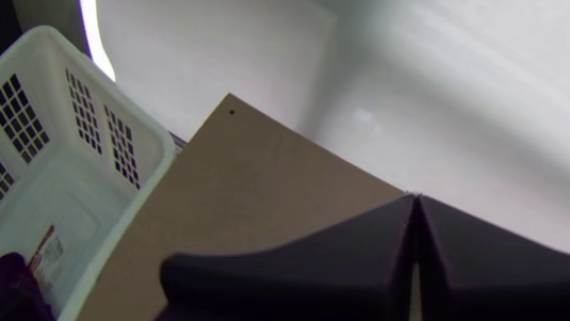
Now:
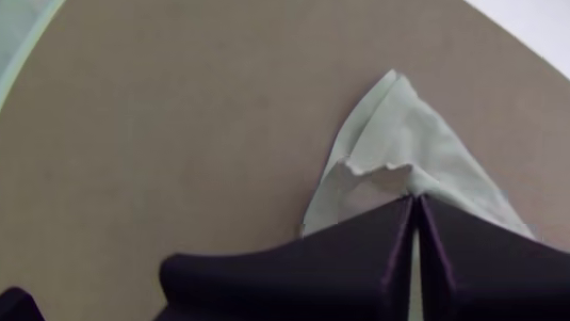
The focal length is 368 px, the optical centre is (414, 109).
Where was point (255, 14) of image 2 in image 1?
[266, 230]
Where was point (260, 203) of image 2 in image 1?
out of view
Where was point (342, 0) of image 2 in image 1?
[320, 218]
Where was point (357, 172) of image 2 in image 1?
hidden
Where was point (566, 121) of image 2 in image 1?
hidden
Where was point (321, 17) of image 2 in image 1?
[306, 231]
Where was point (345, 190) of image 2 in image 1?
out of view
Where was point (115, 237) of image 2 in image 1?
out of view
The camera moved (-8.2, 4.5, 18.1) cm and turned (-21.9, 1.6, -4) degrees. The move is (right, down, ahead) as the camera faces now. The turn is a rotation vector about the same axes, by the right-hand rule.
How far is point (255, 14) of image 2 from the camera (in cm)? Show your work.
Match in image 1: (266, 230)
Lens distortion: too large to triangulate
Depth by eye ≈ 25.2 cm
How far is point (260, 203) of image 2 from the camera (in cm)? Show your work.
Match in image 1: out of view, so can't triangulate
Depth by eye ≈ 22.0 cm
